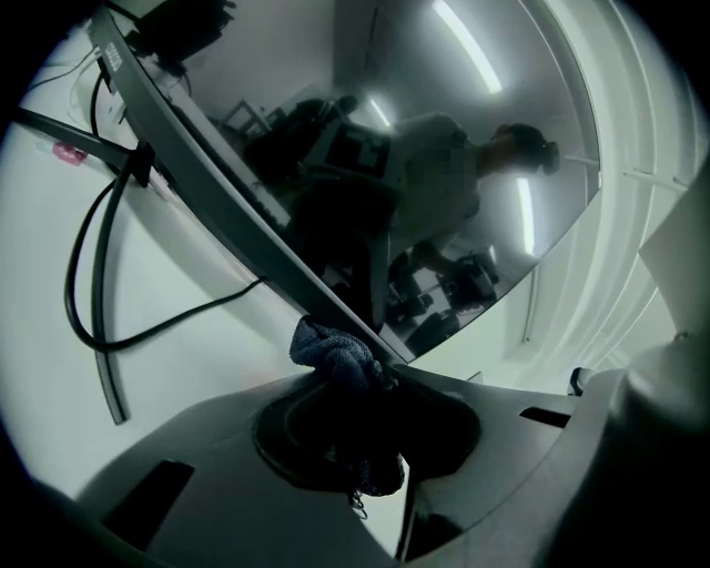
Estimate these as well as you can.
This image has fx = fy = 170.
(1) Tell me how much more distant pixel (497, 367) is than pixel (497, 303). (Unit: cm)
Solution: Subtracting the depth of pixel (497, 303) from that of pixel (497, 367) gives 49.4cm.
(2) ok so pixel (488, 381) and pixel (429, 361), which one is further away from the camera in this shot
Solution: Of pixel (488, 381) and pixel (429, 361), the camera is farther from pixel (488, 381).
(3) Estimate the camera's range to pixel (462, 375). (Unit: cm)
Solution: Along the camera's viewing axis, pixel (462, 375) is 112.6cm out.
